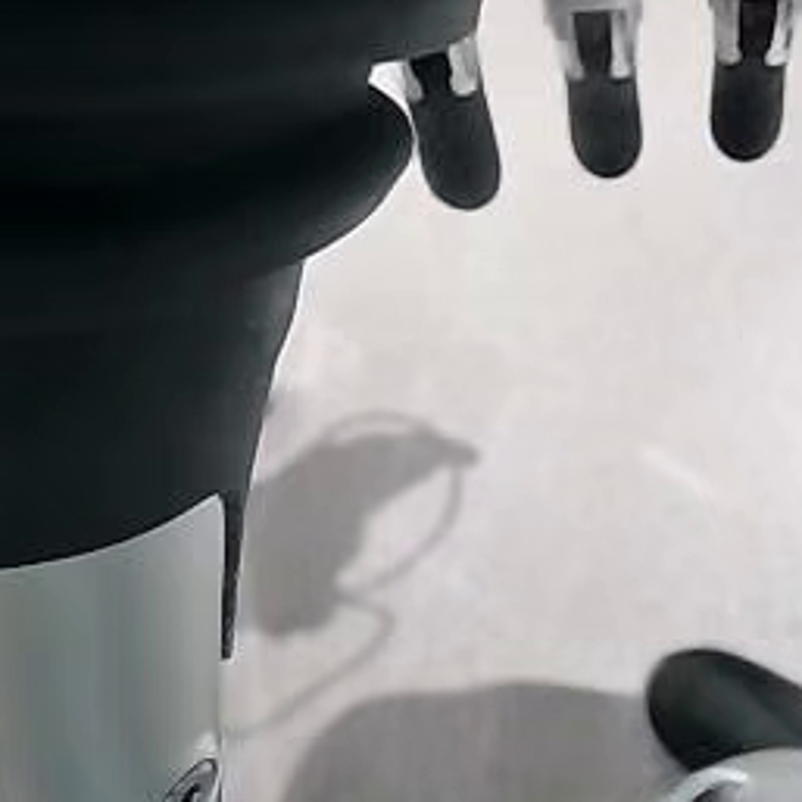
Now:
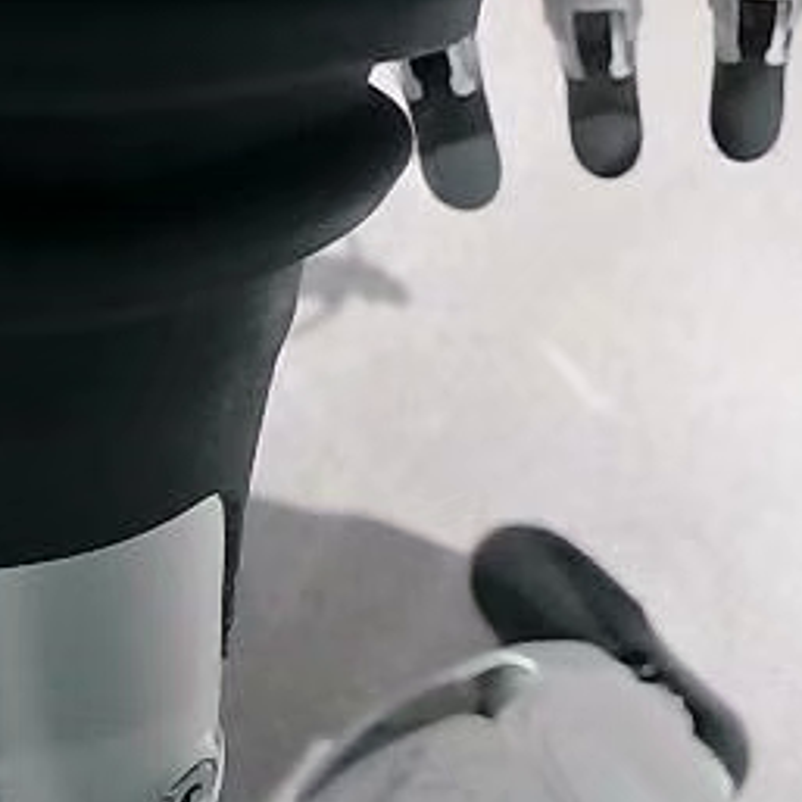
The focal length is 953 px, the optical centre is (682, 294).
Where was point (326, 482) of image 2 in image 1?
[483, 654]
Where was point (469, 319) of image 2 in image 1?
[584, 455]
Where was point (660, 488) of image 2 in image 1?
out of view
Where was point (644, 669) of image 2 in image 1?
out of view
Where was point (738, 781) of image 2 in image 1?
out of view
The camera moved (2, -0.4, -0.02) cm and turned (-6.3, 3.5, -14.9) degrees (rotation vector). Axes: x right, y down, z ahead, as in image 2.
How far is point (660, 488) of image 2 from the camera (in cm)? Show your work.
Same point in image 1: out of view, so can't triangulate
Depth: about 57.7 cm
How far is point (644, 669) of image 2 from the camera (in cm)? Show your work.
Same point in image 1: out of view, so can't triangulate
Depth: about 53.9 cm
